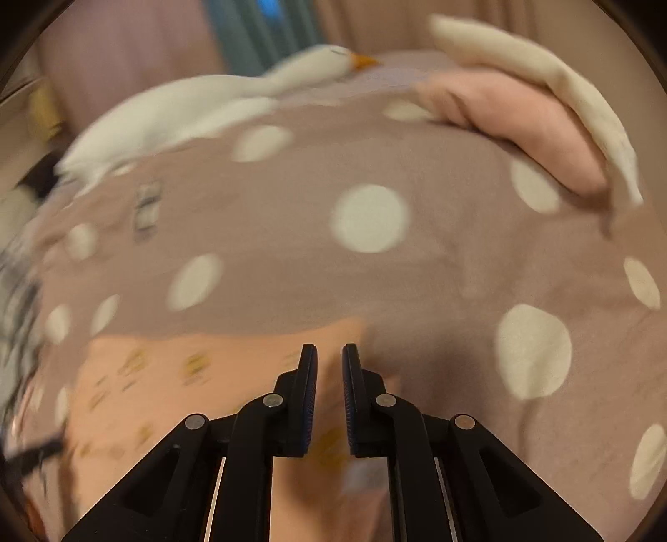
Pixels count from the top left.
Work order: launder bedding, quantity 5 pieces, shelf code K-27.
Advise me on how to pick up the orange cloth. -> Pinch a raised fold or an edge of the cloth between the jaws and lift it slowly so it doesn't drag the bedding along.
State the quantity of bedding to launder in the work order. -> The work order calls for 5 pieces of bedding to be laundered.
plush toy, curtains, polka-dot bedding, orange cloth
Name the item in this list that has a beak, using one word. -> Plush
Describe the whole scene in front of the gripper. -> A black two-jawed gripper reaches over a bed covered in brownish-pink fabric with pale dots. A white bird-shaped plush with an orange beak lies at the far left, and pink and cream items rest at the far right. An orange cloth with a faint pattern is spread out near the jaws, and curtains hang in the background.
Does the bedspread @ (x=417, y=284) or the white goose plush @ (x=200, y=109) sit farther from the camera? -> The white goose plush.
